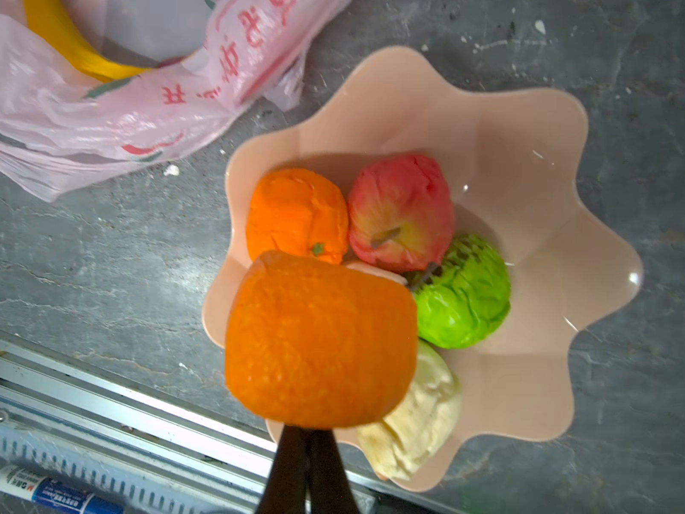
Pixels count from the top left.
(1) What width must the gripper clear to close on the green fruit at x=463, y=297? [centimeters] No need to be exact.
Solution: 5 centimeters
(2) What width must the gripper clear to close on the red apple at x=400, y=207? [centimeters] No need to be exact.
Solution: 6 centimeters
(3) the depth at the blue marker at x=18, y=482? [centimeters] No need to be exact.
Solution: 29 centimeters
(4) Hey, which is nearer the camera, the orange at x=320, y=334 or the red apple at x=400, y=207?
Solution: the orange
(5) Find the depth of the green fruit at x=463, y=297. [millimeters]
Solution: 170 millimeters
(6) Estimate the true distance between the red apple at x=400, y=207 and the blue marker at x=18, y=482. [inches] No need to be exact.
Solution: 17 inches
